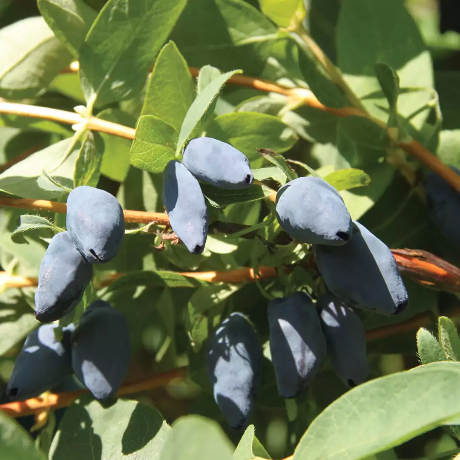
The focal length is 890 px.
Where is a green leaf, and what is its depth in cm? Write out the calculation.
Position in the image: (155, 280)
Edge pixels: (110, 283), (206, 283)
Size in pixels = 206 - 110 = 96 px
Actual size ≈ 2.1 cm
Distance from the camera = focal length * actual size / size in pixels = 890 * 2.1 / 96 = 19.5 cm
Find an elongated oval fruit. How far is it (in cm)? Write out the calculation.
Position in the image: (234, 368)
Edge pixels: (234, 312), (235, 429)
Size in pixels = sqrt((235 - 234)^2 + (429 - 312)^2) = 117 px
Actual size ≈ 2.4 cm
Distance from the camera = focal length * actual size / size in pixels = 890 * 2.4 / 117 = 18.3 cm
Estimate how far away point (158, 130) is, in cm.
17.4
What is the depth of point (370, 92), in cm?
22.1
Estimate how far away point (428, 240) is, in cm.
21.9
